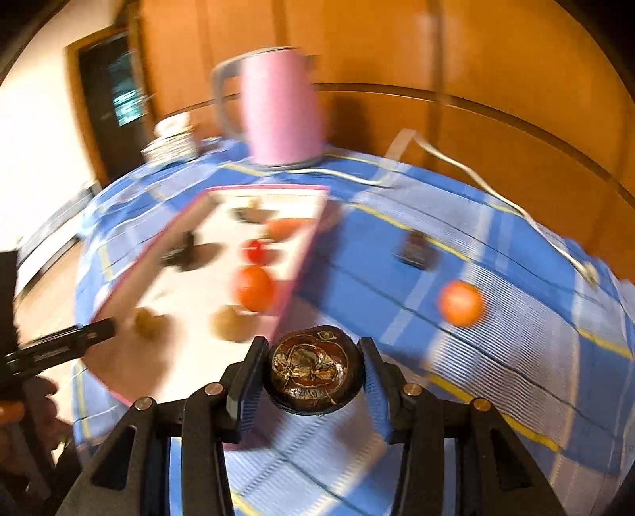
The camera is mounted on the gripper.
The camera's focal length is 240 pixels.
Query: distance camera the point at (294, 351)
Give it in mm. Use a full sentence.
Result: Looking through the camera, the point at (294, 351) is about 100 mm away.
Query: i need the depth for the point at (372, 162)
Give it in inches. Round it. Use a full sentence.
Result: The estimated depth of the point at (372, 162) from the camera is 17 in.
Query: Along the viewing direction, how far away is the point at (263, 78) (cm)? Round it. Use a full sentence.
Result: The depth of the point at (263, 78) is 30 cm.
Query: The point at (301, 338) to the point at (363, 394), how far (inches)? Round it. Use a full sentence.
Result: The estimated distance from the point at (363, 394) to the point at (301, 338) is 3 in.
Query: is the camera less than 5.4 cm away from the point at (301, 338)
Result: no
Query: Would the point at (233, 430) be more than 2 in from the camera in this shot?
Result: yes
